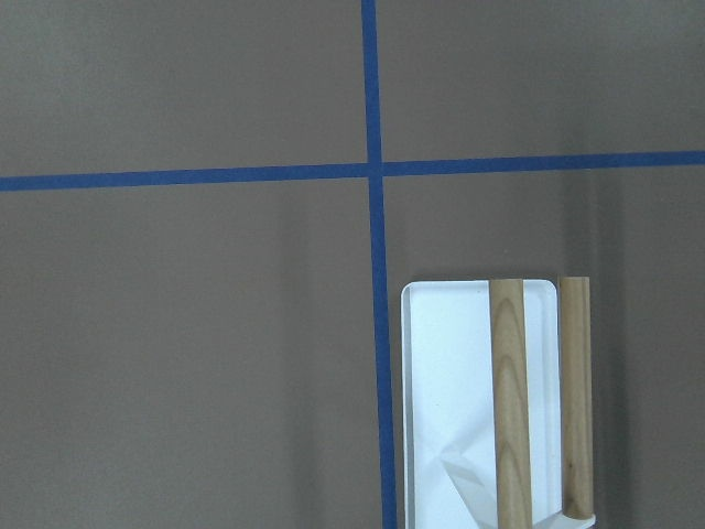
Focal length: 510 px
Q: Please tell me the depth of the spot at <279, 216> as seen from the camera.
A: Approximately 14.2 in
Q: How far back from the spot at <479, 488> is the spot at <651, 395> along the optical axis?
A: Approximately 2.4 in
Q: Say how far the spot at <479, 488> is from the spot at <608, 224>.
A: Approximately 8.0 in
Q: What distance is the spot at <98, 463> from the camera at?
A: Approximately 14.0 in
